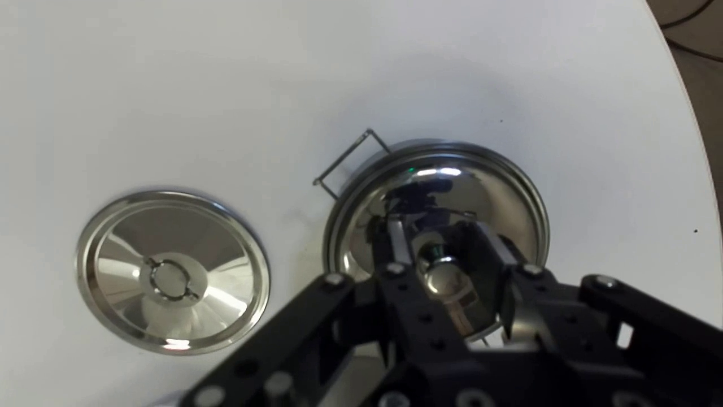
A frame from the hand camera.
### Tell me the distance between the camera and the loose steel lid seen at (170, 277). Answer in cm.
Roughly 22 centimetres

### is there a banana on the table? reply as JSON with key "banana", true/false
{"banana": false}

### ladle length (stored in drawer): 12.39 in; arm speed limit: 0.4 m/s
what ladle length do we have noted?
12.39 in

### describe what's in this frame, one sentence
A black gripper is over the knob of a lidded steel pot on a white table, with another steel lid lying to its left.

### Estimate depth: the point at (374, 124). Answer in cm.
Roughly 20 centimetres

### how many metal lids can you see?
There are two metal lids.

